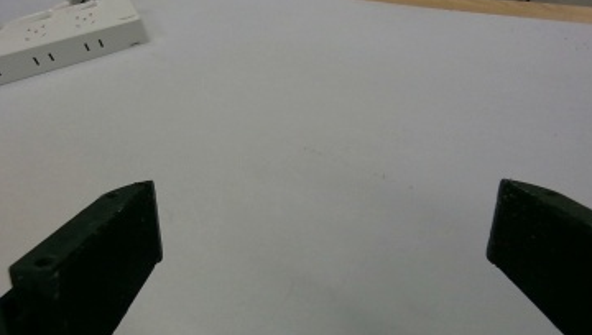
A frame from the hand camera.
**is the spot at (221,174) closer than 10 centimetres to the camera
Yes or no?**
no

**I'm checking: the spot at (298,188) further than 40 centimetres from the camera? Yes or no?**
no

**Say the depth of the spot at (559,279). (Unit: cm)**
Along the camera's viewing axis, the spot at (559,279) is 7.6 centimetres out.

**How far off is the spot at (505,109) from whoever took this picture, in cm?**
From the look of it, the spot at (505,109) is 22.9 centimetres from the camera.

**Which is farther out, the spot at (20,115) or the spot at (283,207)?**
Checking the spot at (20,115) against the spot at (283,207), the farther from the camera turns out to be the spot at (20,115).

**Camera-to-spot at (403,92) range, in cm?**
The depth at the spot at (403,92) is 25.1 centimetres.

**how far is it the spot at (221,174) to the spot at (298,188)
(Unit: cm)**
Between the spot at (221,174) and the spot at (298,188), the distance is 4.8 centimetres.

